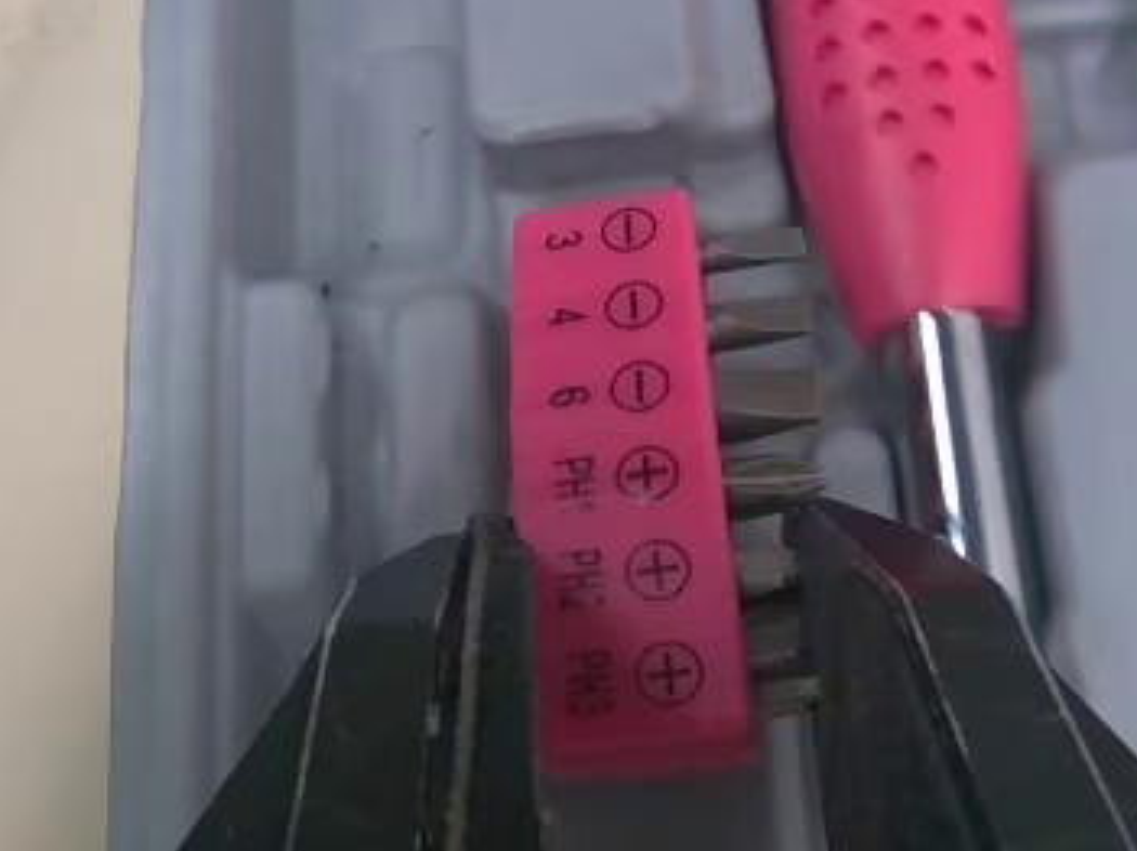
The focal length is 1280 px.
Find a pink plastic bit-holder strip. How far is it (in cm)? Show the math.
Position in the image: (625, 485)
Opposite edges: (516, 499), (722, 476)
Span in pixels = √((722 − 516)² + (499 − 476)²) = 207 px
Actual span ≈ 1.7 cm
Depth = focal length × actual span / span in pixels = 1280 × 1.7 / 207 = 10.5 cm
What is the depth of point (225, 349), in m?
0.12
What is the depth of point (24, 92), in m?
0.15
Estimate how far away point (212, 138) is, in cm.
12.7
